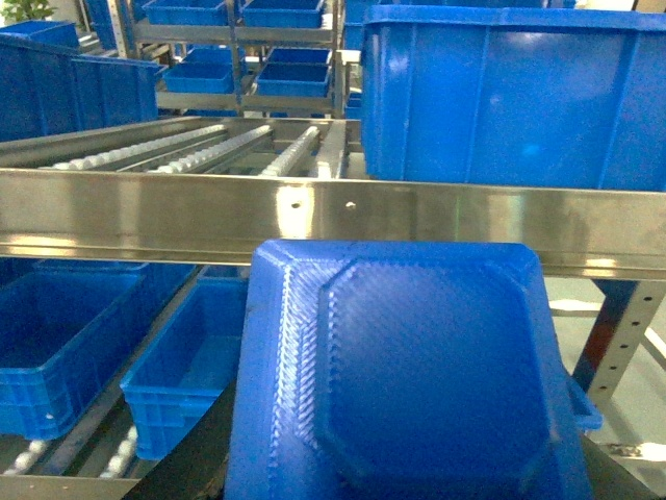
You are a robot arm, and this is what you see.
Operator: What depth would a depth sensor at the camera report for point (83,145), in inches?
Robot: 30.1
Operator: What depth would a depth sensor at the camera report for point (37,67), in inches?
Robot: 29.4
Operator: What depth would a depth sensor at the camera report for point (97,331), in inches?
Robot: 35.0
Operator: What depth would a depth sensor at the camera report for point (511,341), in inches?
Robot: 2.5
Operator: What depth would a depth sensor at the camera report for point (30,377), in inches?
Robot: 28.6
Operator: What depth would a depth sensor at the camera report for point (43,282), in inches?
Robot: 42.7
Operator: Guess how far point (478,93) is from the lens. Measure in inches.
Robot: 15.2
Operator: In the actual world, point (478,93) is how far from point (37,67), in inches?
Robot: 30.8
